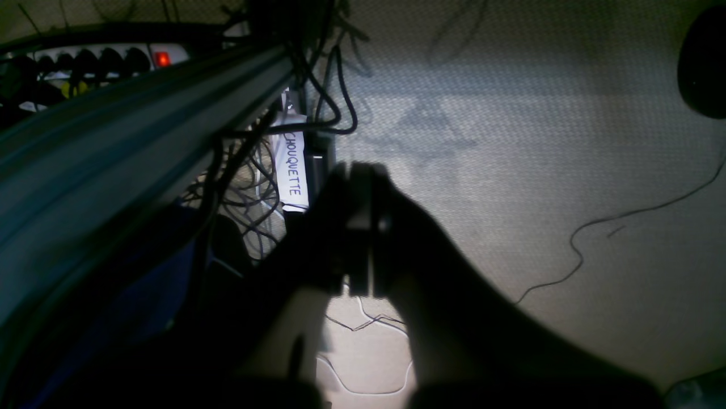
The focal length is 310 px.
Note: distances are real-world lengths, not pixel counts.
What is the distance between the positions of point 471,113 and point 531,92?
11.3 cm

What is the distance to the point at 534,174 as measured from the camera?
2.187 feet

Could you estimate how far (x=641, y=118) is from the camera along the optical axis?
59.8cm

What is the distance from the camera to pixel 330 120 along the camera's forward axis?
2.031 ft

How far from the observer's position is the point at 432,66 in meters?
0.57

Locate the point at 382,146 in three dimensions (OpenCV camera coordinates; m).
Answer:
(0.039, -0.122, 0.648)

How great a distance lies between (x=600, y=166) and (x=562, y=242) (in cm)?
20.1

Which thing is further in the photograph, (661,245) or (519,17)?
(661,245)

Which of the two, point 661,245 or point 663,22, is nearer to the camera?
point 663,22

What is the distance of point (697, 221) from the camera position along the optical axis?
70.7cm

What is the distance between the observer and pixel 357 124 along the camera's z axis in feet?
2.06

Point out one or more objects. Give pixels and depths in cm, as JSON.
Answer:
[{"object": "white label", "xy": [294, 170], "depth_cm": 61.5}, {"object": "beige floor", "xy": [539, 170], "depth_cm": 66.1}]

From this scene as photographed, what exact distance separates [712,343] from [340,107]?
4.262 feet

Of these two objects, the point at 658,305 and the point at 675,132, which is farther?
the point at 658,305

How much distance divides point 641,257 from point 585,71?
51.4cm

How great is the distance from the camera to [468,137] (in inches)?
24.86

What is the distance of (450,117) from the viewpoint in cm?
61.2

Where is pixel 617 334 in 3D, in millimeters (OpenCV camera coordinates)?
(752, 385, 912)
